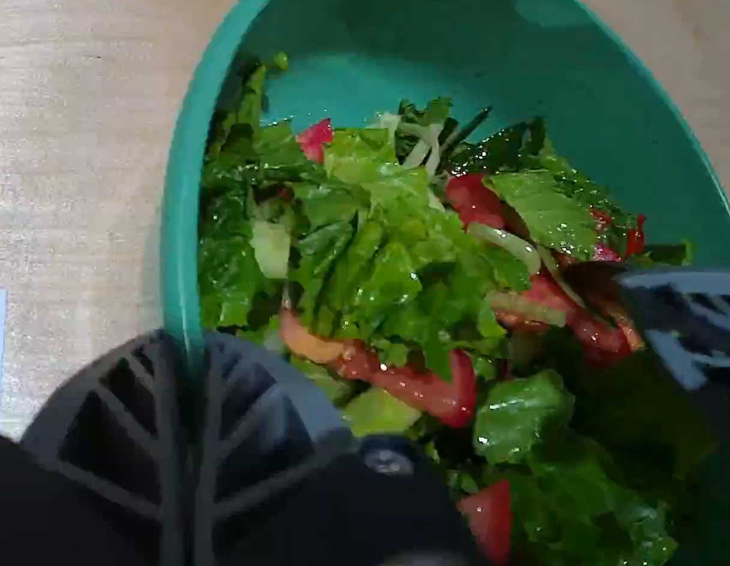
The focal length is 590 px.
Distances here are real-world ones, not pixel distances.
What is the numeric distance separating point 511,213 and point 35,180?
16.7 centimetres

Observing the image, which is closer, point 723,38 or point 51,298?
point 51,298

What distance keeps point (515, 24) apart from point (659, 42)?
0.278 m

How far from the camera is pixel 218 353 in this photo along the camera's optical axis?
10.4 cm

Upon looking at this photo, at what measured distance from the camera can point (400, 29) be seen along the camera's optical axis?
217 mm

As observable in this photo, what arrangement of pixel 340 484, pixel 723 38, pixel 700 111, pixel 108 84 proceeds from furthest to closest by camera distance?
pixel 723 38 → pixel 700 111 → pixel 108 84 → pixel 340 484

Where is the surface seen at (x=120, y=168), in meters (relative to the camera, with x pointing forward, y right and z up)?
(0.204, -0.089, 0.041)

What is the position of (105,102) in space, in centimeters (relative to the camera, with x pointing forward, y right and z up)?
(20.7, -9.9, 6.9)

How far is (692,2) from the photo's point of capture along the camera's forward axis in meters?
0.506

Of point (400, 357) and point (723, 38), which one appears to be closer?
point (400, 357)

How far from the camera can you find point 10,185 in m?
0.180

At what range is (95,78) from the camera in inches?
8.17

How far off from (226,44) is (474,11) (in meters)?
0.122

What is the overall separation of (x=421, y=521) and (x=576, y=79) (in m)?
0.217

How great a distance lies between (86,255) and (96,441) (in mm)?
122

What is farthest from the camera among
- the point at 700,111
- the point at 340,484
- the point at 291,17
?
the point at 700,111

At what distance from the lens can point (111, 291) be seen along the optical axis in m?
0.190

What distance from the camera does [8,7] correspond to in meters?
0.195

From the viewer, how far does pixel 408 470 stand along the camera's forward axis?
79mm

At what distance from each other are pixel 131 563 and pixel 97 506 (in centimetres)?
1.2

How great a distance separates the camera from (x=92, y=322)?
184 mm

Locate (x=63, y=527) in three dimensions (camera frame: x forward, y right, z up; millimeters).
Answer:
(61, -32, -28)
